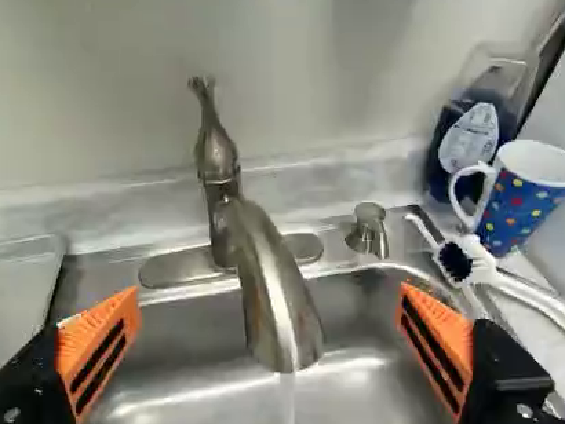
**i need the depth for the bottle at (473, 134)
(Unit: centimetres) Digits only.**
43.2

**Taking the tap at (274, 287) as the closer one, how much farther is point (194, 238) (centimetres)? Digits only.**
28.2

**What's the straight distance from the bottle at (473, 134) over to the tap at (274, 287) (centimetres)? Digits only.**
36.5

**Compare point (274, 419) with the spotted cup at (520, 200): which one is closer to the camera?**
spotted cup at (520, 200)

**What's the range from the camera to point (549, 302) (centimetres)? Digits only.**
39.4

